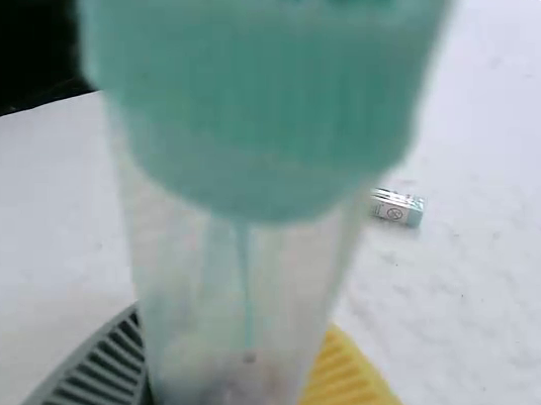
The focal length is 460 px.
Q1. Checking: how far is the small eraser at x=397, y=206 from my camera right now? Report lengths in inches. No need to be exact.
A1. Approx. 12 in

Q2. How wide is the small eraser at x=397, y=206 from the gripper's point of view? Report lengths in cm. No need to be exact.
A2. Approx. 2 cm

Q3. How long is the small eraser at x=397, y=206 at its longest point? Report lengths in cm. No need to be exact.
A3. Approx. 3 cm

